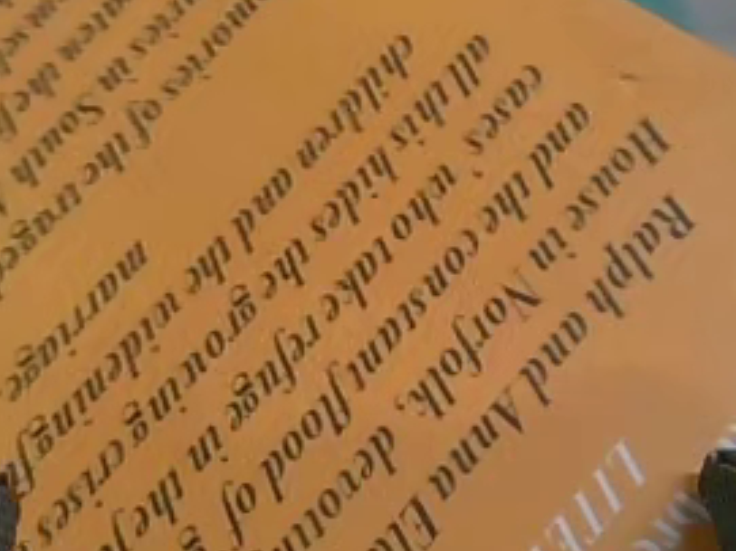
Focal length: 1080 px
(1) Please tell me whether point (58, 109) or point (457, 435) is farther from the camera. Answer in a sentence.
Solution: As for point (58, 109) and point (457, 435), the farther away is point (58, 109).
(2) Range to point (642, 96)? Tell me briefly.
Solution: The camera is separated from point (642, 96) by 127 millimeters.
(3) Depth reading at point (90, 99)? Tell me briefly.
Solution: The scene depth at point (90, 99) is 132 millimeters.
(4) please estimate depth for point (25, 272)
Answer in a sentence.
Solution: Seen from the camera, point (25, 272) lies at a depth of 122 millimeters.
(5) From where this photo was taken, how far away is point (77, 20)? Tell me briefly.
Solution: Point (77, 20) is at a depth of 137 millimeters.
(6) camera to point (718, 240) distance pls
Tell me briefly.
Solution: Along the camera's viewing axis, point (718, 240) is 119 millimeters out.
